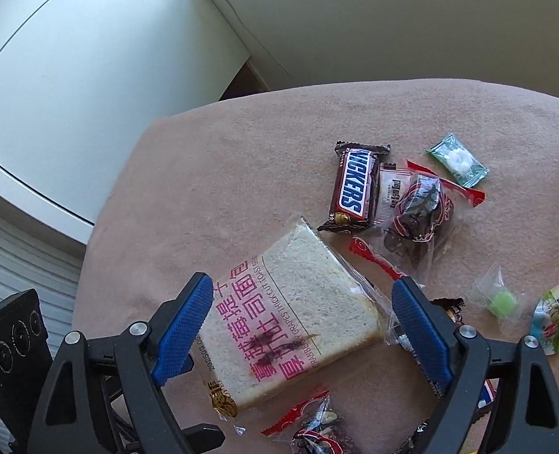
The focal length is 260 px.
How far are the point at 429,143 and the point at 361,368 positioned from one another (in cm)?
15.9

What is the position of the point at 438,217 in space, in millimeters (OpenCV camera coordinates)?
(80, -4, 112)

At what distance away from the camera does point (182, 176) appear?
0.288 metres

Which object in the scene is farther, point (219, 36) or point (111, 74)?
point (219, 36)

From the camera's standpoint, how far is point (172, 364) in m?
0.070

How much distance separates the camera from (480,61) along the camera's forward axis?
356mm

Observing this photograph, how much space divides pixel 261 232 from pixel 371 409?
0.148 meters

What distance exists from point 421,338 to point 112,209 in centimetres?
45.6

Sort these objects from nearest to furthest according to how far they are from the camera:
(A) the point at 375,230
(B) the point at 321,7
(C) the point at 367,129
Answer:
(A) the point at 375,230 → (C) the point at 367,129 → (B) the point at 321,7

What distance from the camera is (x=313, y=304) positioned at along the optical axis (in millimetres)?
122

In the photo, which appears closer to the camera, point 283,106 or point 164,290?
point 164,290

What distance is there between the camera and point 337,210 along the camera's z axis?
0.153 m

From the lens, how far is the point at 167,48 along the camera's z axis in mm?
437

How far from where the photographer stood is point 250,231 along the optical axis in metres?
0.205

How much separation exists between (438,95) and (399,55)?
0.455 metres

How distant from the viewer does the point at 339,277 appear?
12.4 centimetres

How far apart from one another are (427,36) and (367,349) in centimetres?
61.8

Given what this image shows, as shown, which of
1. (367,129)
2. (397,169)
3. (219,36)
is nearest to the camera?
(397,169)

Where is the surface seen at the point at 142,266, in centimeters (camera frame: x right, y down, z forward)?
(-15.7, 4.7, 26.1)

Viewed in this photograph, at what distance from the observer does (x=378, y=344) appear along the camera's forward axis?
0.421ft

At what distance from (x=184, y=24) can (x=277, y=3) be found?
9.20 inches

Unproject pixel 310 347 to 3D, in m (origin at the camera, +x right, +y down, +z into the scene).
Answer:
(0.014, 0.060, 0.116)

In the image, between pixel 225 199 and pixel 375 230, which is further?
pixel 225 199
